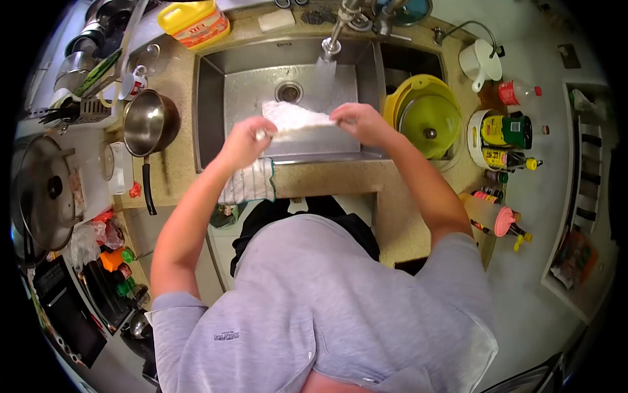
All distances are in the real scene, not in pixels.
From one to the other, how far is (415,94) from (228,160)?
49.1 centimetres

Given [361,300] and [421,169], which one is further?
[421,169]

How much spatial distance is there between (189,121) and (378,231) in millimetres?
660

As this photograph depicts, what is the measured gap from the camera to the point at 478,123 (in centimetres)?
47.5

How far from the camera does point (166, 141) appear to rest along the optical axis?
0.452 meters

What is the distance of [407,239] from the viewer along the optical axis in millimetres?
608

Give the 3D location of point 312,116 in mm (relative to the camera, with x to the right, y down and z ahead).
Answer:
(-12, -180, 445)

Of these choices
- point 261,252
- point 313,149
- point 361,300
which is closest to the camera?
point 361,300

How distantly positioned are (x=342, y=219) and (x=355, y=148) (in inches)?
13.82

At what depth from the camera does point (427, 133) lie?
0.517 metres

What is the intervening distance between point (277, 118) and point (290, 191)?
0.198 m

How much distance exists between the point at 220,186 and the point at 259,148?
10.5cm

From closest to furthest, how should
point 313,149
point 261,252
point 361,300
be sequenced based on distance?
point 361,300 < point 261,252 < point 313,149

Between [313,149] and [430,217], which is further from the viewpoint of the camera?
[313,149]

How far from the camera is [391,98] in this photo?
0.469 metres

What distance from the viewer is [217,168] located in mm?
325

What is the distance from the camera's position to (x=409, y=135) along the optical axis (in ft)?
2.026

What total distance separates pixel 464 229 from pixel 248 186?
528 mm

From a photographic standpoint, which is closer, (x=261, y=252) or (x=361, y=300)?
(x=361, y=300)

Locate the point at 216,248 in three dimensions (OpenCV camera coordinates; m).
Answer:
(-0.757, 0.410, 1.326)

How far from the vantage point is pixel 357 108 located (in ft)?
1.208

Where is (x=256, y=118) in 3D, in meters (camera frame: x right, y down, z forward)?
(-0.122, -0.147, 0.364)

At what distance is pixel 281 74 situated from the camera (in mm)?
656
